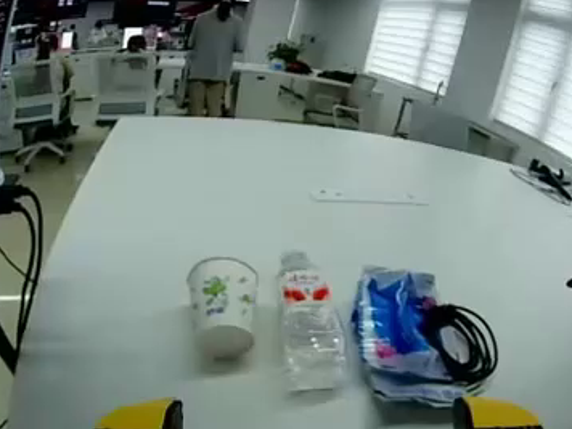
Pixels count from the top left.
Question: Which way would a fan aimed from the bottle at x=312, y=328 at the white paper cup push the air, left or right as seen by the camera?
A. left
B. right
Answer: A

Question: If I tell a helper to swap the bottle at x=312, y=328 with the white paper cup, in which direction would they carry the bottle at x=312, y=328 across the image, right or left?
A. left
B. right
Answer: A

